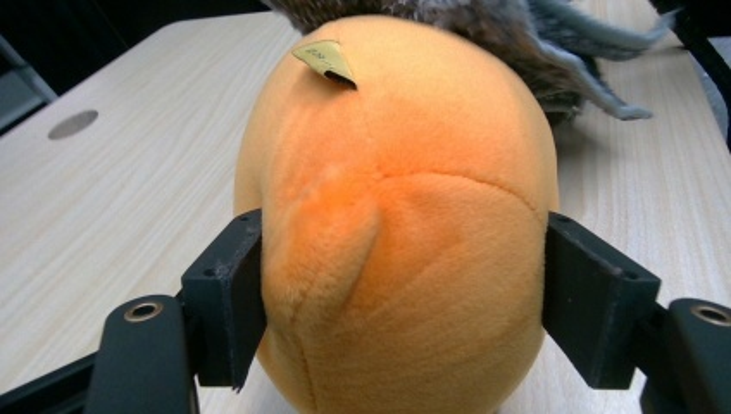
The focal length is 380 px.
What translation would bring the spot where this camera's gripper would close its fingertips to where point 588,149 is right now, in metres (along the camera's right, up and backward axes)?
(0.116, 0.040, -0.096)

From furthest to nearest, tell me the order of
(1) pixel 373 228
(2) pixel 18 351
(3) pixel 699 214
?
(2) pixel 18 351, (3) pixel 699 214, (1) pixel 373 228

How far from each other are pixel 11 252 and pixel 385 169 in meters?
0.310

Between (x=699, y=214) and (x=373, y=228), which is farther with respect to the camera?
(x=699, y=214)

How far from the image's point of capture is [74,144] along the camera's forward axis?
13.56 inches

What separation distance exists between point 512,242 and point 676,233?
147mm

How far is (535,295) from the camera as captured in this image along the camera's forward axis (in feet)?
0.247

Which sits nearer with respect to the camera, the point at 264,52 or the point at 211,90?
the point at 211,90

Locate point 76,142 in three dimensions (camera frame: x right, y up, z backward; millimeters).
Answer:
(-269, 61, -346)

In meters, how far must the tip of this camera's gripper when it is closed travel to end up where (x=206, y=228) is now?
0.158

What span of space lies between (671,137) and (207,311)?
0.246 metres

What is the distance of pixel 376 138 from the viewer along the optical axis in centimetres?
7.0

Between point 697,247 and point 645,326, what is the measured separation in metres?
0.138

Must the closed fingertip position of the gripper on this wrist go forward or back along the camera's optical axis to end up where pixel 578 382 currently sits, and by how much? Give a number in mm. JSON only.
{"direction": "forward", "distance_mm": 20}

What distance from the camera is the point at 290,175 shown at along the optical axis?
73mm

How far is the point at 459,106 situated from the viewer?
74mm

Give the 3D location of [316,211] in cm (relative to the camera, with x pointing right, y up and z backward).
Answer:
(-0.9, -0.1, -6.5)

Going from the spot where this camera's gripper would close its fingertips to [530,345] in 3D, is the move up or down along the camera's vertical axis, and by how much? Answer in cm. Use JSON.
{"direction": "down", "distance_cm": 2.2}

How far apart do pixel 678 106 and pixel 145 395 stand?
285 millimetres

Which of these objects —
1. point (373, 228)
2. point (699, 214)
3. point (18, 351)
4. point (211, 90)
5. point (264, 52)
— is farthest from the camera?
point (264, 52)

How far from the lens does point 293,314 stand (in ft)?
0.220

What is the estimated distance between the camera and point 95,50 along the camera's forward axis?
1.602 metres

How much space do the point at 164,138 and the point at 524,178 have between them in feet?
1.050

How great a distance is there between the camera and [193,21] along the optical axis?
1.728ft

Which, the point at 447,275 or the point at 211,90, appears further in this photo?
the point at 211,90

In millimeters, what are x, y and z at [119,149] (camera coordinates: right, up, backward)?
(-211, 50, -320)

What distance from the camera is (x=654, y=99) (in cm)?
22.7
